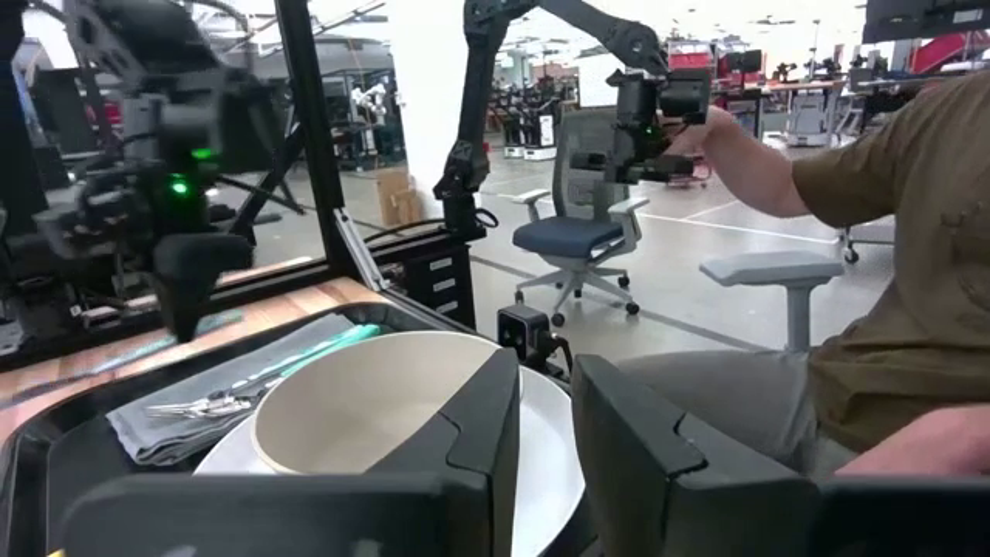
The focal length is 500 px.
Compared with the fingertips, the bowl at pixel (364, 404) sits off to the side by 11.7 centimeters left.
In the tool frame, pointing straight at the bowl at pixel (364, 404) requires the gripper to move down.
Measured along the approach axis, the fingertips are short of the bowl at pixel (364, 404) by 23.9 centimeters.
